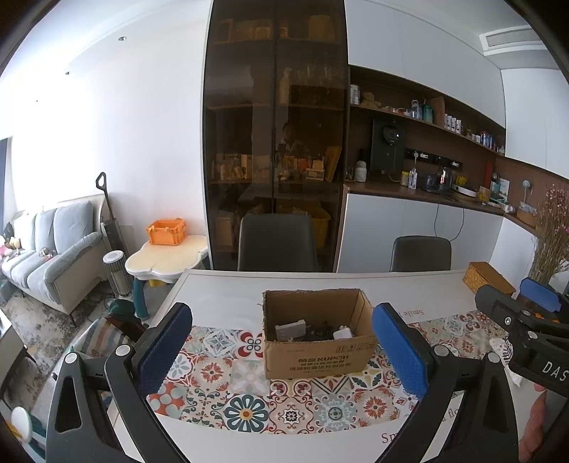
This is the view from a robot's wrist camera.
When you look at this picture and think about how far things are from the camera, which would you say is nearer, the spot at (440, 194) or the spot at (351, 62)? the spot at (351, 62)
What distance is there between the spot at (365, 190) and the spot at (179, 195)? approx. 1.41 m
Depth estimate for the spot at (144, 285), please. approx. 1.50 m
